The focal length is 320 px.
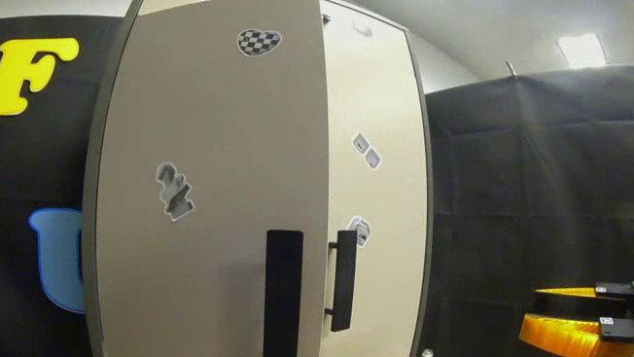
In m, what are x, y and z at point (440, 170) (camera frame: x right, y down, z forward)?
(0.558, -0.056, 1.325)

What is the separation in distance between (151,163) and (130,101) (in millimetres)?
112

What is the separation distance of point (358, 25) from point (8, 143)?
37.98 inches

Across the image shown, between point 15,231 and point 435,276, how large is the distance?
59.81 inches

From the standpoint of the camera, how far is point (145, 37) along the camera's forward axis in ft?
1.180

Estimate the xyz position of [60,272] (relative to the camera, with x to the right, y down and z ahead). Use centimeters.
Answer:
(-69.4, 26.7, 59.7)

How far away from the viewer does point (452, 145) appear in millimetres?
1307

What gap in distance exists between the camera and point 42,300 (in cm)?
54.0

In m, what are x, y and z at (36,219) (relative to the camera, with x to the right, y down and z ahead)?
(-0.749, 0.089, 0.581)

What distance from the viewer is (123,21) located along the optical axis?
38.2cm

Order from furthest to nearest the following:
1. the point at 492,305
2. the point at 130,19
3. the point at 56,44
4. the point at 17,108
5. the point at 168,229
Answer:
the point at 492,305
the point at 56,44
the point at 17,108
the point at 130,19
the point at 168,229

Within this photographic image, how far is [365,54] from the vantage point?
577 millimetres

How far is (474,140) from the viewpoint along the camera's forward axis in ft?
4.048

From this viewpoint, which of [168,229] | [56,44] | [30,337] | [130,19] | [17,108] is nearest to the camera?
[168,229]

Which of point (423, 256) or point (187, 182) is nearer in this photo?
point (187, 182)

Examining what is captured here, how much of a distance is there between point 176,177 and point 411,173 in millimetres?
423

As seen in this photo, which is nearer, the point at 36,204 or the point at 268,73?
the point at 268,73

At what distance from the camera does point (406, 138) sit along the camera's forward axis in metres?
0.583

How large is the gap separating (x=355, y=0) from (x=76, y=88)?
71.95 inches

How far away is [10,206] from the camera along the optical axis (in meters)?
0.530

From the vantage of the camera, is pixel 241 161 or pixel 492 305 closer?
pixel 241 161

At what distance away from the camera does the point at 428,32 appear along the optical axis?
2.117m

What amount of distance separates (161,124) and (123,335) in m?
0.293
